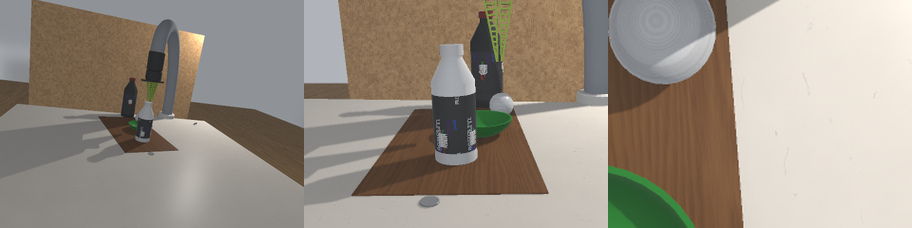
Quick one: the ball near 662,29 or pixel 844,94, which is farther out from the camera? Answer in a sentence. Measured from the camera, the farther of pixel 844,94 and the ball near 662,29 is pixel 844,94.
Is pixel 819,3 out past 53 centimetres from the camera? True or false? false
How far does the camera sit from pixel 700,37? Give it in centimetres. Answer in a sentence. The range from the camera to pixel 700,37 is 18.4 centimetres.
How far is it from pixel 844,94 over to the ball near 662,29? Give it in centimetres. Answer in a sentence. In the real scene, pixel 844,94 and the ball near 662,29 are separated by 9.7 centimetres, point to point.
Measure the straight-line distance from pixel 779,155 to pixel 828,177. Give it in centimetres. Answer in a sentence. The vector from pixel 779,155 to pixel 828,177 has a length of 2.6 centimetres.
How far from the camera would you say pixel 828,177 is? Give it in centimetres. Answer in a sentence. The camera sees pixel 828,177 at a depth of 23.0 centimetres.
